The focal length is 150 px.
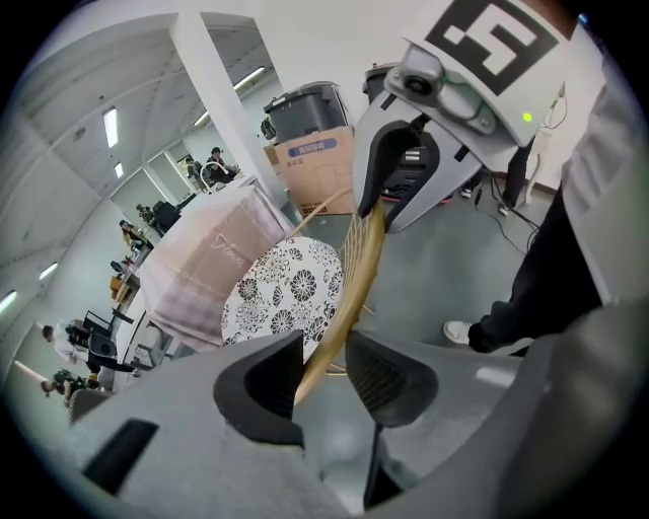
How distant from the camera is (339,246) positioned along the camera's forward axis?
1126mm

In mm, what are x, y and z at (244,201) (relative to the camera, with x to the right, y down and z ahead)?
(-309, -214, 534)

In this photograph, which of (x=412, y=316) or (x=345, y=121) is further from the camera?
(x=345, y=121)

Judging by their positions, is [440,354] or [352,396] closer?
[440,354]

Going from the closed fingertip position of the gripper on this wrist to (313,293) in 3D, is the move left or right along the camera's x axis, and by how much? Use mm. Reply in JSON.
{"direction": "left", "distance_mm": 33}

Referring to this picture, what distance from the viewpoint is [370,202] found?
135 mm

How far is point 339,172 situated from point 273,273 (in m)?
0.950

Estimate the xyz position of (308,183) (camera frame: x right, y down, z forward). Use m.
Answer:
(-0.135, -0.604, 1.202)

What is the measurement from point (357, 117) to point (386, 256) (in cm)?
150.6

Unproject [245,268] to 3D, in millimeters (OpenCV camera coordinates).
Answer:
(-328, 49, 593)

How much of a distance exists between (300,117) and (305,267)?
4.129ft

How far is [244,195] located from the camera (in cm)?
54.4

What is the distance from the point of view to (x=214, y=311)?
48.0 cm

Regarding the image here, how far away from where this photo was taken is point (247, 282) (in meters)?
0.444

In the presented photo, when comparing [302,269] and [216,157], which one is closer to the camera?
[302,269]

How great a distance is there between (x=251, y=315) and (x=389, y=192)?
1300 millimetres

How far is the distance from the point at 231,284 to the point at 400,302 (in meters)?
0.799

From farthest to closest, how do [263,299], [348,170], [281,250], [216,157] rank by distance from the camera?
[216,157] > [348,170] > [281,250] > [263,299]

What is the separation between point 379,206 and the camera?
141 millimetres

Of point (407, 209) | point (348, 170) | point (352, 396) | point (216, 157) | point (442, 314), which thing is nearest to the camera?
point (407, 209)

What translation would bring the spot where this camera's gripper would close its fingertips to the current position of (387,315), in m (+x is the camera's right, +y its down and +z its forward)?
(0.314, 0.252, 0.615)

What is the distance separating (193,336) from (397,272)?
100.5 centimetres

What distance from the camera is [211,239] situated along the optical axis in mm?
446

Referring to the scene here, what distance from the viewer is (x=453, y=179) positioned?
3.35 inches

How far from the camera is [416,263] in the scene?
84.8 cm

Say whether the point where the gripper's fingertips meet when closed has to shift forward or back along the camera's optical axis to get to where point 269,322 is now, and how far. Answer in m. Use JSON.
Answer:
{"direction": "forward", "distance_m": 0.229}

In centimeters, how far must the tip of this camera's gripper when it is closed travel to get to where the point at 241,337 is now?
31.1
